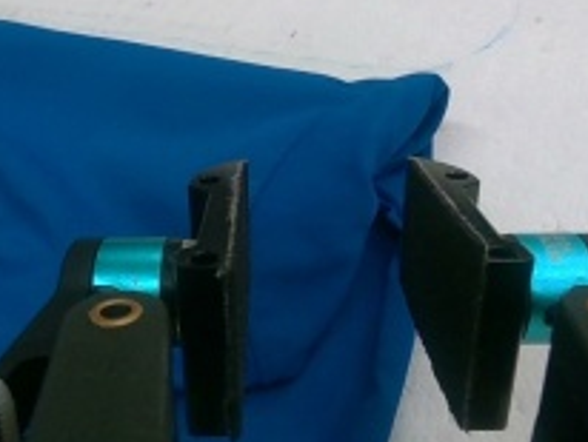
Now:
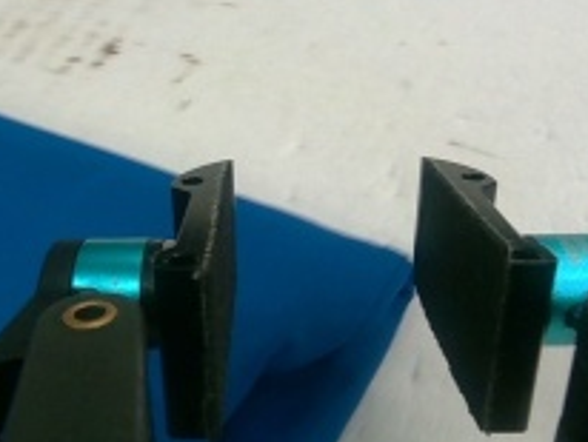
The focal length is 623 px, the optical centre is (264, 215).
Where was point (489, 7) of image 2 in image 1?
[489, 86]
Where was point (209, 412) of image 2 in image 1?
on the gripper
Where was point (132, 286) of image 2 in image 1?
on the gripper
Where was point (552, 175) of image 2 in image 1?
hidden
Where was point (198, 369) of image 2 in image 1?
on the gripper
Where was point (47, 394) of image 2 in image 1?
on the gripper
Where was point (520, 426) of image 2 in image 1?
on the gripper
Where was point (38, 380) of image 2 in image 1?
on the gripper
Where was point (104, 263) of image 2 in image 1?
on the gripper
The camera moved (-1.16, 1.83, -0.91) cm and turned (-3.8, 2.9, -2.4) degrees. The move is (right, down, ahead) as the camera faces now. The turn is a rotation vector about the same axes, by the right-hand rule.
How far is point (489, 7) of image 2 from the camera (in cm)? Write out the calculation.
In image 1: (489, 86)
Lens distortion: small
Corrected for the turn = (489, 86) rotated by (3.8, -2.9, 2.4) degrees = (463, 54)
Shift in y = 54 - 7 = 47 px
Pixels from centre = 54 - 215 = -161 px
Depth = (focal length * move down - pixels from centre * move ahead) / shift = (623 * 1.83 - (-161) * (-0.91)) / 47 = (1140.09 - 146.51) / 47 = 993.58 / 47 = 21.1 cm
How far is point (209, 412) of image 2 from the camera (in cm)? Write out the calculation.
In image 1: it moves with the camera, so can't triangulate
Depth by eye ≈ 8.4 cm
